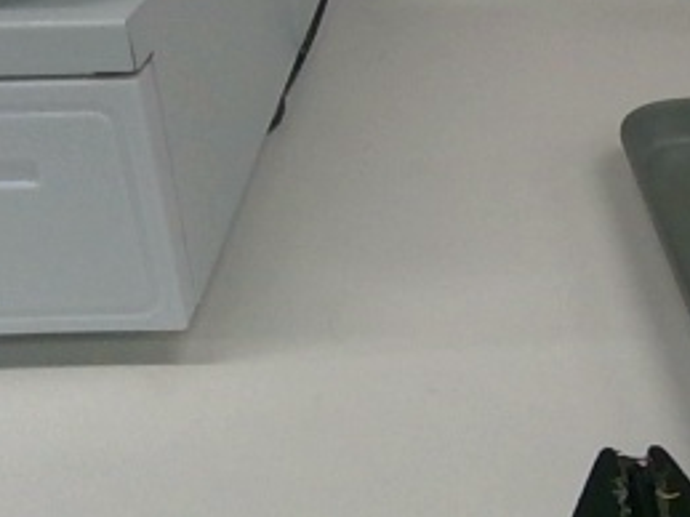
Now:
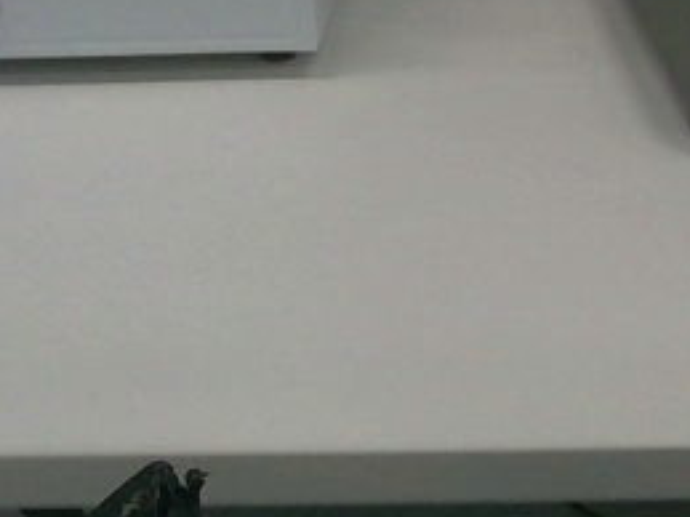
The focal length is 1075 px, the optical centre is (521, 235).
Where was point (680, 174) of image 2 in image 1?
out of view
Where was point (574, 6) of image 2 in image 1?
[577, 205]
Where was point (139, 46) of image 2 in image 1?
out of view
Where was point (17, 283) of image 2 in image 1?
out of view
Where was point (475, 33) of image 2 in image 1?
[435, 262]
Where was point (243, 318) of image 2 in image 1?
out of view
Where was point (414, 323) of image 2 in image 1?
out of view
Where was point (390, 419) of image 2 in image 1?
out of view
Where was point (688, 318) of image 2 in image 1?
out of view
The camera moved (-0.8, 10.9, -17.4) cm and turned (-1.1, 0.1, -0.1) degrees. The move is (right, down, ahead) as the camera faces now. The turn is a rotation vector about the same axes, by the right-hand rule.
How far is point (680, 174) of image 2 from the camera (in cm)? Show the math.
Match in image 1: out of view, so can't triangulate
Estimated depth ≈ 42.6 cm
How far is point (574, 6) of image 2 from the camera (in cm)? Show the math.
Match in image 1: (577, 205)
Lens distortion: small
Without the rotation = (577, 205) rotated by (1.1, -0.1, 0.1) degrees = (575, 184)
Parallax in y = 184 − 6 = 178 px
Pixels from centre = 184 − 235 = -51 px
Depth = (focal length × move down − pixels from centre × move ahead) / parallax = (1075 × 10.9 − (-51) × (-17.4)) / 178 = (11717.5 − 887.4) / 178 = 10830.1 / 178 = 60.8 cm
